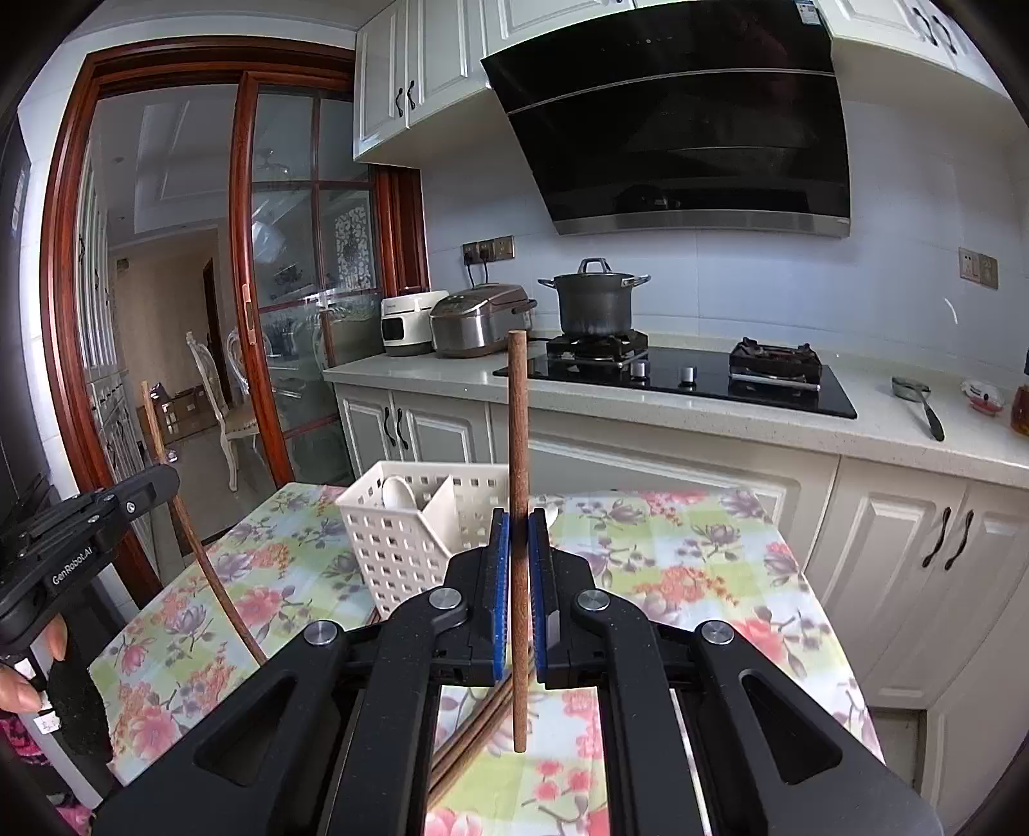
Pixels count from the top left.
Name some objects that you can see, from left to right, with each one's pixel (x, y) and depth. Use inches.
1. cardboard box: [190, 413], 163.0 in
2. white dining chair: [235, 422], 85.8 in
3. white spoon: [397, 494], 14.8 in
4. white plastic utensil basket: [400, 555], 12.2 in
5. white kitchen appliance: [406, 328], 52.3 in
6. silver rice cooker: [477, 321], 45.7 in
7. dark gray cooking pot: [596, 303], 35.9 in
8. black gas stove: [753, 372], 29.0 in

